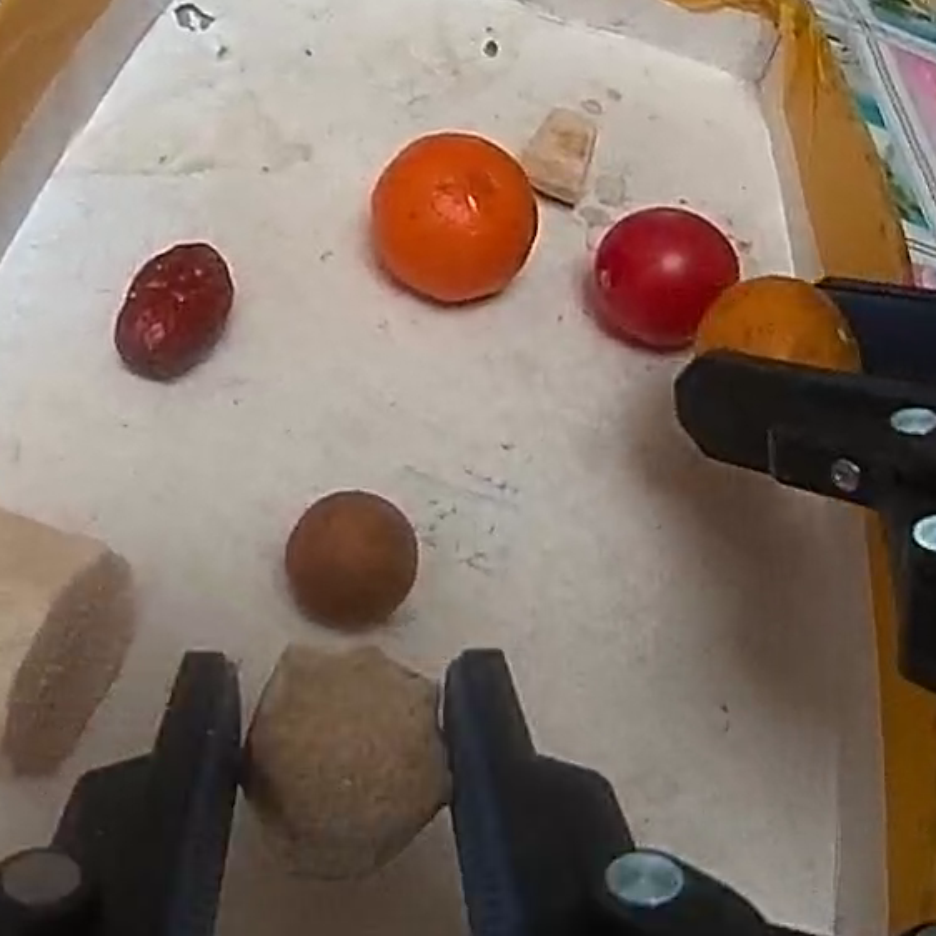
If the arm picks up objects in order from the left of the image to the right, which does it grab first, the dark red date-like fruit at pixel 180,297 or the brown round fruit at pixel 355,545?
the dark red date-like fruit

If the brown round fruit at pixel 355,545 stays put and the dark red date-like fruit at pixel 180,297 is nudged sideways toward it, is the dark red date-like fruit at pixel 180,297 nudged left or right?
right

